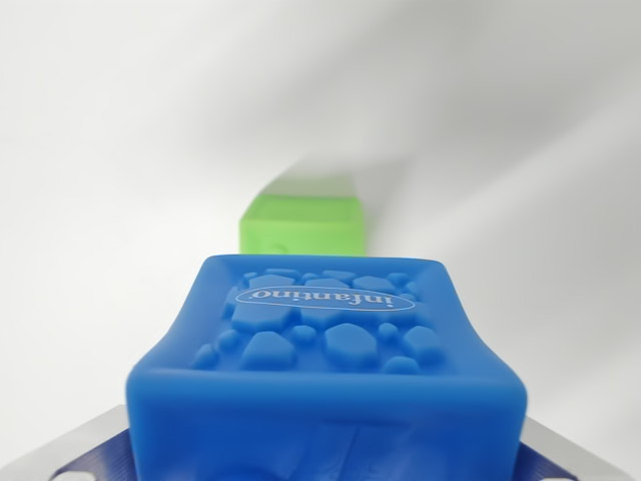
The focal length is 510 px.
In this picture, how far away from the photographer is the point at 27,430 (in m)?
0.310

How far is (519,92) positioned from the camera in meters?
0.248

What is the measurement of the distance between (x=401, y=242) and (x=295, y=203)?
2.44 inches

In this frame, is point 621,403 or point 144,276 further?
point 621,403

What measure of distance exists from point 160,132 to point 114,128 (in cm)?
2.3

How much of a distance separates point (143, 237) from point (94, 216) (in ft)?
0.089

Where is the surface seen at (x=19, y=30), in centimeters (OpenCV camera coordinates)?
(-14.7, -10.1, 24.2)

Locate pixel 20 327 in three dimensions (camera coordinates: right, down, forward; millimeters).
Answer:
(-174, 48, 289)

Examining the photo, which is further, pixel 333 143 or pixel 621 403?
pixel 621 403

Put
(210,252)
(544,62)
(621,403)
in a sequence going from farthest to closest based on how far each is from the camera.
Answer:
(621,403) > (210,252) > (544,62)

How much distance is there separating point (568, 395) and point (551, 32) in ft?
0.656

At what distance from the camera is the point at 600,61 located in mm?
244

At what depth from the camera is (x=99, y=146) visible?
25.8 centimetres

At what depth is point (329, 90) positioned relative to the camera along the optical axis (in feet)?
0.816

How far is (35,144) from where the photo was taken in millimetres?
258

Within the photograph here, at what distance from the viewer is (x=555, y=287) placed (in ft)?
0.913

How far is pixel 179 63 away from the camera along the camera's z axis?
246 mm

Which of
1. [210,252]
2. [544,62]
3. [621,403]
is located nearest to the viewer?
[544,62]

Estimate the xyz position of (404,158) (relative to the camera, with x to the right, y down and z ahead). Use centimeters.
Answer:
(3.8, -4.2, 25.8)

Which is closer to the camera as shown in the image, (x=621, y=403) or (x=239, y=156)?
(x=239, y=156)

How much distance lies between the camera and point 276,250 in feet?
0.722

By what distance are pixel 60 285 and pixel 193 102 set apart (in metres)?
0.126

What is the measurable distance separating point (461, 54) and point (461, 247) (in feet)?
0.317
